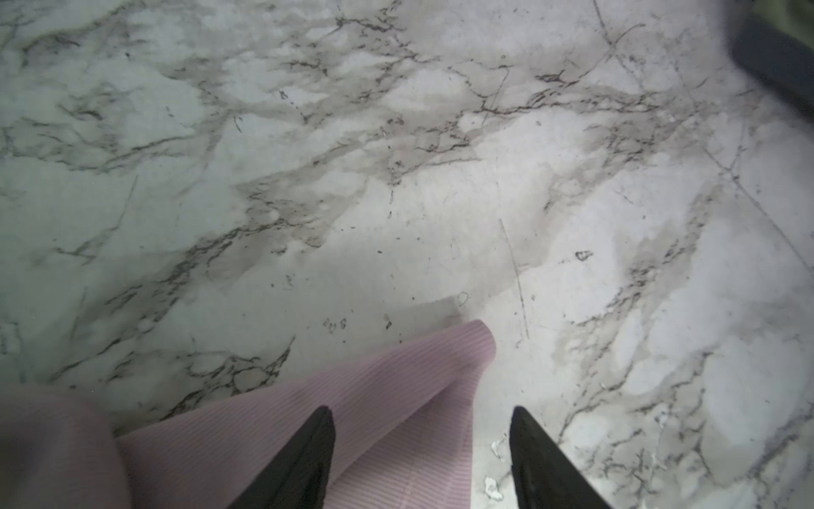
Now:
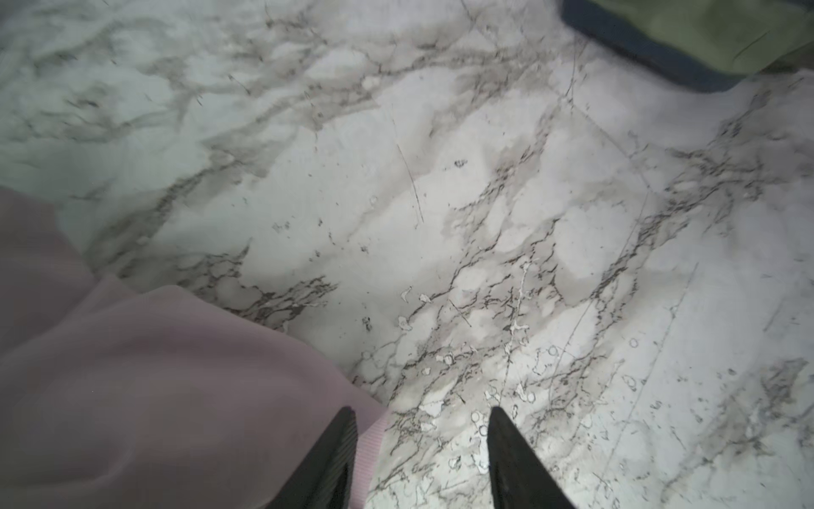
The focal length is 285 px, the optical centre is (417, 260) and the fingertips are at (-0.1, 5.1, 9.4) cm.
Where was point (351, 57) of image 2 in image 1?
[446, 83]
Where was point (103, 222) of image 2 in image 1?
[95, 292]
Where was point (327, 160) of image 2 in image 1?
[404, 231]
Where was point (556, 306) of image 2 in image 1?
[700, 484]
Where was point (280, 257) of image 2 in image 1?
[330, 370]
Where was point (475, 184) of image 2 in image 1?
[601, 289]
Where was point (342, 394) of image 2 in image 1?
out of view
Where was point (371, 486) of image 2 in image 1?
out of view
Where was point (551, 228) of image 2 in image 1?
[700, 366]
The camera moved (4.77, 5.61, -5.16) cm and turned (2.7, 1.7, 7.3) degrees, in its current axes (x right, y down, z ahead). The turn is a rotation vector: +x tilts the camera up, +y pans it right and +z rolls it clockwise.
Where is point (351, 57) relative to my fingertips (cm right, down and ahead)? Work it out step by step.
Same point in image 1: (446, 83)
Lens distortion: small
With the camera's turn undone = (446, 83) rotated by (-2.7, -1.7, -7.3) degrees = (416, 100)
Shift in x = 416 - 351 = 65 px
Pixels from centre = 416 - 417 = -1 px
Depth = (focal length * move right - pixels from centre * move ahead) / shift = (285 * 4.77 - (-1) * (-5.16)) / 65 = (1359.45 - 5.16) / 65 = 1354.29 / 65 = 20.8 cm
Right of the camera ~ -4.9 cm
Down from the camera ~ -13.9 cm
From the fingertips = (right, down, depth) - fingertips = (-4.9, -13.9, 20.8) - (-0.1, 5.1, 9.4) = (-4.8, -19.0, 11.4) cm
Is that point where the fingertips would close? no
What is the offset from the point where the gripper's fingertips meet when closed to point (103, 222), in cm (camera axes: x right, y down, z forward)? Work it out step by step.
Same point in image 1: (95, 292)
Lens distortion: small
With the camera's turn undone = (95, 292) rotated by (-2.7, -1.7, -7.3) degrees = (80, 350)
Shift in y = 350 - 222 = 128 px
Pixels from centre = 350 - 260 = 90 px
Depth = (focal length * move down - pixels from centre * move ahead) / shift = (285 * 5.61 - 90 * (-5.16)) / 128 = (1598.85 - (-464.4)) / 128 = 2063.25 / 128 = 16.1 cm
Right of the camera ~ -17.9 cm
Down from the camera ~ -2.1 cm
From the fingertips = (right, down, depth) - fingertips = (-17.9, -2.1, 16.1) - (-0.1, 5.1, 9.4) = (-17.8, -7.2, 6.7) cm
Is that point where the fingertips would close? no
